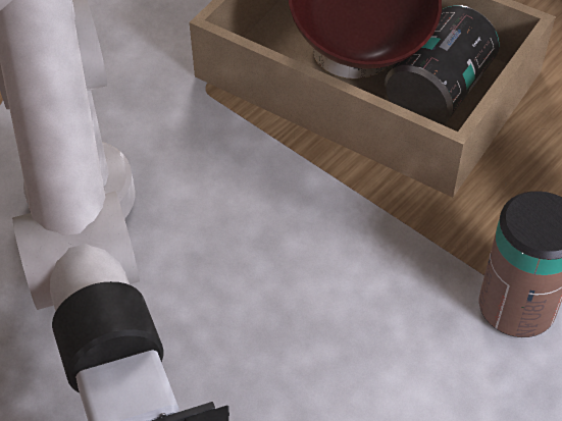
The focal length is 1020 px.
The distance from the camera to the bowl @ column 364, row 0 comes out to one hundred three centimetres.
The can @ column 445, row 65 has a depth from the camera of ninety-six centimetres.
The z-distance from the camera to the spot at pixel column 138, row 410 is sixty-eight centimetres.
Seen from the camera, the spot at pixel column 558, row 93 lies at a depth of one hundred four centimetres.
